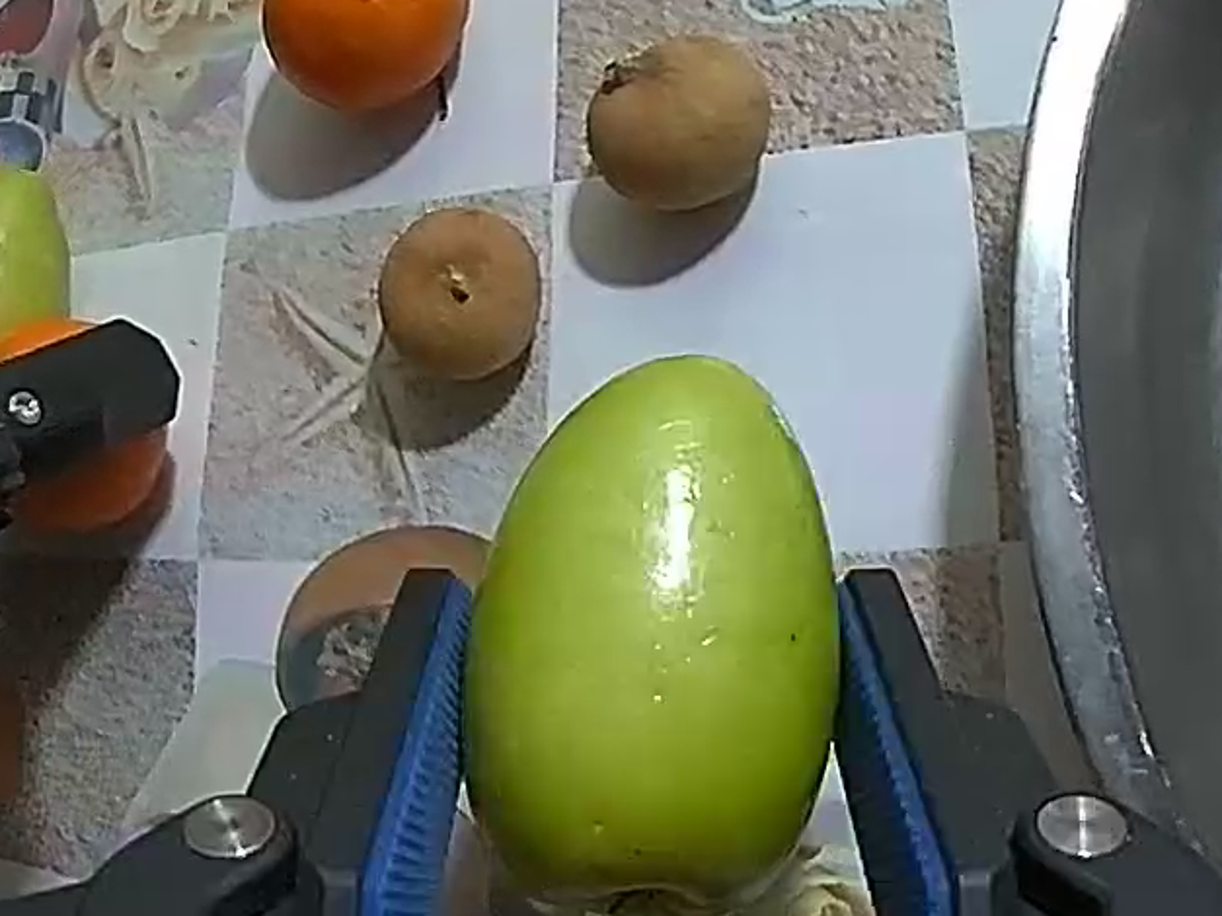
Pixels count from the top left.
How much is the width of the green mango @ (x=648, y=712) in m? Round it. Answer in a sentence. -> The estimated width of the green mango @ (x=648, y=712) is 0.03 m.
How much distance separates the camera from the green mango @ (x=648, y=712) in m? Round it. Answer in a sentence. -> The green mango @ (x=648, y=712) is at a depth of 0.10 m.
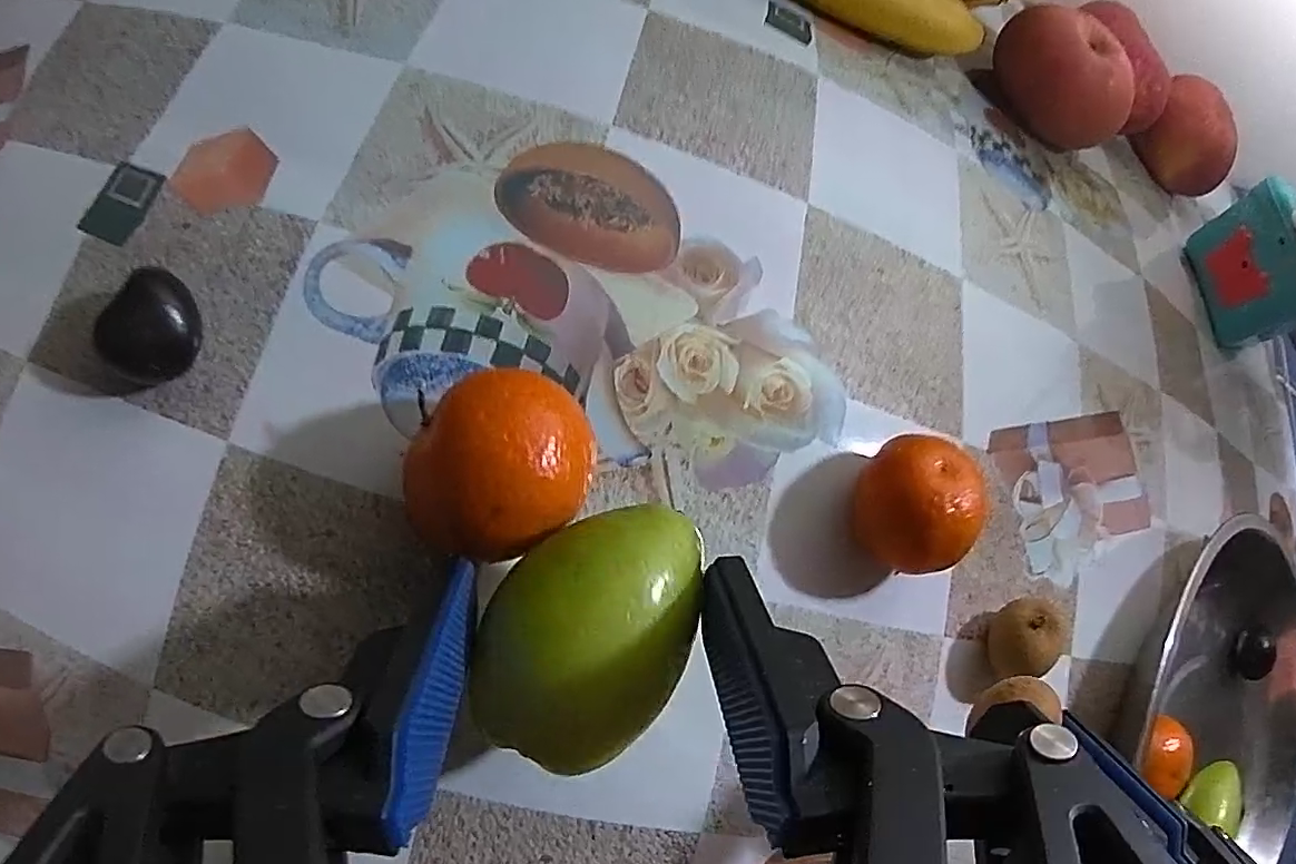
How much distance separates the camera from the green fruit @ (x=583, y=636) in m? Round it. Answer in a sentence. -> The green fruit @ (x=583, y=636) is at a depth of 0.11 m.
